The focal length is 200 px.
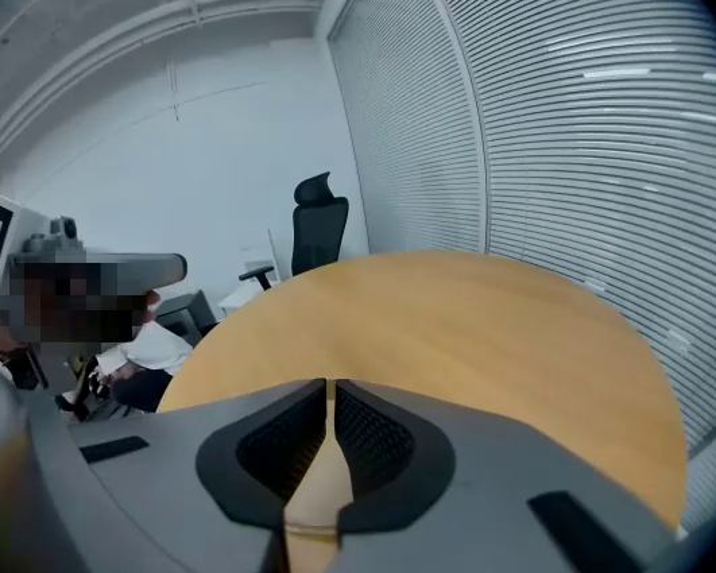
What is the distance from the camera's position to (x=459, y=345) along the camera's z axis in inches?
11.91

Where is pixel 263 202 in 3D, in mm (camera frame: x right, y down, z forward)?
(-700, -629, 1352)

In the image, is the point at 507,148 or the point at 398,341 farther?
the point at 507,148

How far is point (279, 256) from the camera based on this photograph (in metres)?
1.556

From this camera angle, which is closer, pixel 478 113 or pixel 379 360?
pixel 379 360

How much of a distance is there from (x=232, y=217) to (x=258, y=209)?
0.209m

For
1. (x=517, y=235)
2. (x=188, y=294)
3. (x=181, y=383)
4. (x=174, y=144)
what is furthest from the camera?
(x=188, y=294)

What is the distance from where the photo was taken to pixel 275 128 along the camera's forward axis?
116.4 centimetres

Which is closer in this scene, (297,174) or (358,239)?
(297,174)

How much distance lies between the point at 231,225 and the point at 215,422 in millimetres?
1649

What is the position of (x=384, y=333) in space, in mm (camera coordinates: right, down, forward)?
(48, 83, 354)

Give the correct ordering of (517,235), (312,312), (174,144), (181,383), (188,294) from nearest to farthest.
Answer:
(181,383) < (312,312) < (517,235) < (174,144) < (188,294)

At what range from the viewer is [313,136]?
1.271 meters

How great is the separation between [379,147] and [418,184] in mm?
393

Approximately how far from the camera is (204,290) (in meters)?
1.431

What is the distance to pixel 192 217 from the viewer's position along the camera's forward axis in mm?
1193

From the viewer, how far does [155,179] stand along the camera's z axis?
968 millimetres

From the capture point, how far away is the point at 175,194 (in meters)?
1.079

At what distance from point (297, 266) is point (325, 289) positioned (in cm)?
83.1

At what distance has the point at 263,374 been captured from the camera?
0.289 m

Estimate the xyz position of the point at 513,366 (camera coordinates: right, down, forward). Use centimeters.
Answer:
(21.9, 11.2, 24.6)

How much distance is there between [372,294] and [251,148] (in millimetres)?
1451

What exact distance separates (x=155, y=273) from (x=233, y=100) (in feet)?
5.681
